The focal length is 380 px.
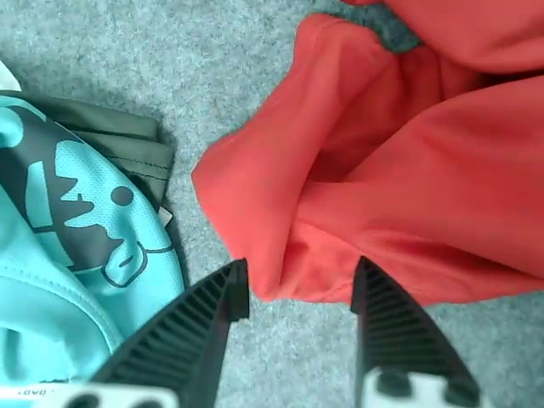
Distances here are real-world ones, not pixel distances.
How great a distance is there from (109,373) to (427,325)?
0.240ft

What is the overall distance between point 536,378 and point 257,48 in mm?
223

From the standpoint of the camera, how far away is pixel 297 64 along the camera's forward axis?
0.18m

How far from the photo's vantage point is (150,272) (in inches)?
8.02

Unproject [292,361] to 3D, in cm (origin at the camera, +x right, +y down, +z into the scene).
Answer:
(1.2, 8.8, 21.5)

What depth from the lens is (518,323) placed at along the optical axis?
0.643 ft

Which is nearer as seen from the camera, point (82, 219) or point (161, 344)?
point (161, 344)

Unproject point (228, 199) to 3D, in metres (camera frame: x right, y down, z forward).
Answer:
(-0.018, -0.002, 0.162)

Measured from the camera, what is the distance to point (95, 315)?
18.2 centimetres

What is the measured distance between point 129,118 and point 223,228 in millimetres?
80

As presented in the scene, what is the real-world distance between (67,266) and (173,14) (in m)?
0.14

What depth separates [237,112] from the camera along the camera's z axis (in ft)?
0.66

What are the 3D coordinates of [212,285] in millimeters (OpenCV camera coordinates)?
(-17, 24, 114)

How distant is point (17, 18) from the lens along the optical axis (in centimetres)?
21.1

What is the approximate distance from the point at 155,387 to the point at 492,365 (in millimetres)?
191

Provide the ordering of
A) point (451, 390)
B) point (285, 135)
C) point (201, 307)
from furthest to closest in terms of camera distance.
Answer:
point (285, 135) > point (201, 307) > point (451, 390)

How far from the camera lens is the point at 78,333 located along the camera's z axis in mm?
175

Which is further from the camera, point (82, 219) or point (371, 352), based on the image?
point (82, 219)

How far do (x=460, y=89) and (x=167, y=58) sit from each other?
14.5 cm

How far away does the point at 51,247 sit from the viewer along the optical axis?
17.1cm

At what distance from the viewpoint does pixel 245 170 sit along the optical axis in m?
0.16

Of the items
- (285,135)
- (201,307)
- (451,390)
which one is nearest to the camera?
(451,390)

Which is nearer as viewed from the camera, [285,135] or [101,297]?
[285,135]
